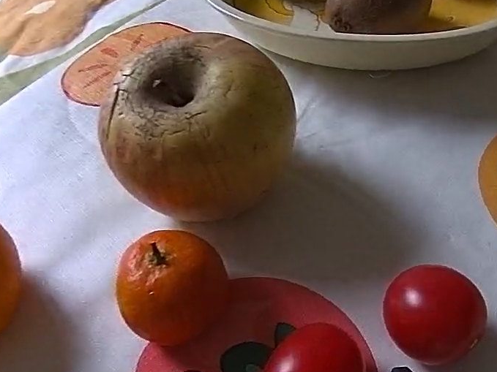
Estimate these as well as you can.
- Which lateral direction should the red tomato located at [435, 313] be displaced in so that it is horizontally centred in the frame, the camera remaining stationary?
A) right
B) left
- B
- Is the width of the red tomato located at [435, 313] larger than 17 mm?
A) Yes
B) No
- A
